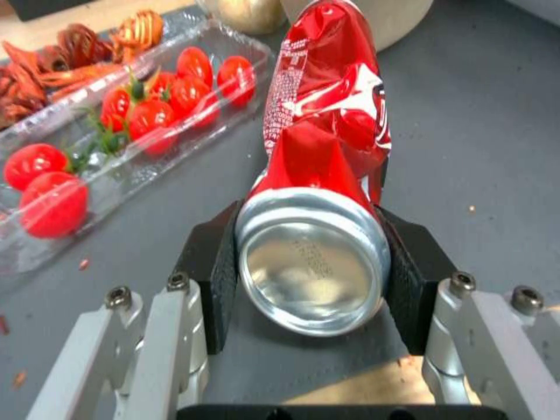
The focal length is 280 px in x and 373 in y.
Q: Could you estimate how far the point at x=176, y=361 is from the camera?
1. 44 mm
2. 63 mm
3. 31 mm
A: 2
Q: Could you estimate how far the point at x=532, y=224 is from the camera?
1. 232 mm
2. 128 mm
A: 2
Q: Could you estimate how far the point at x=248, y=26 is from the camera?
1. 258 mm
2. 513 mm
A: 1
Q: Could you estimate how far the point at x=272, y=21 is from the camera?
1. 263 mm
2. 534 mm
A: 1
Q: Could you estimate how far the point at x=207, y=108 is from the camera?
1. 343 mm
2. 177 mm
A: 2
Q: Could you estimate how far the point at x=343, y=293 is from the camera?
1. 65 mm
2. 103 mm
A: 2
